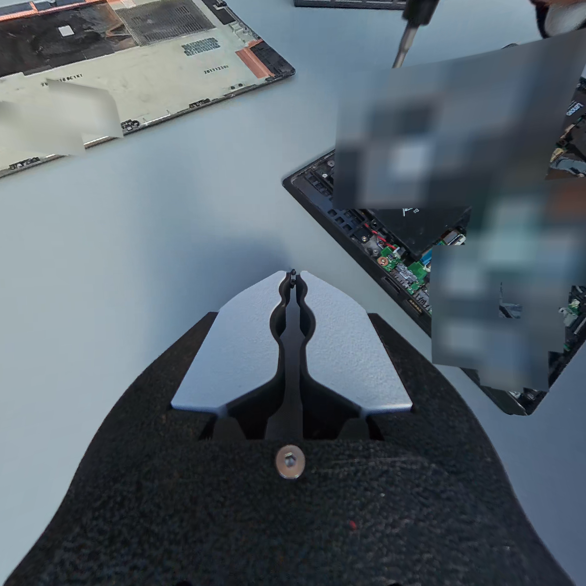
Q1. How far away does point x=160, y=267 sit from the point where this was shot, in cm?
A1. The camera is 16.5 cm from point x=160, y=267.

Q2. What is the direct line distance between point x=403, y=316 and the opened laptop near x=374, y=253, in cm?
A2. My estimate is 4.7 cm.

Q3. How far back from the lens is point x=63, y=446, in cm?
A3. Point x=63, y=446 sits about 12.8 cm away.

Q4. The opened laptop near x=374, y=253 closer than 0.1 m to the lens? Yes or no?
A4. no

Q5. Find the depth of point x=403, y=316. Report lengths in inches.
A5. Roughly 6.5 in.

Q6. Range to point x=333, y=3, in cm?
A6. Maybe 28.0 cm.

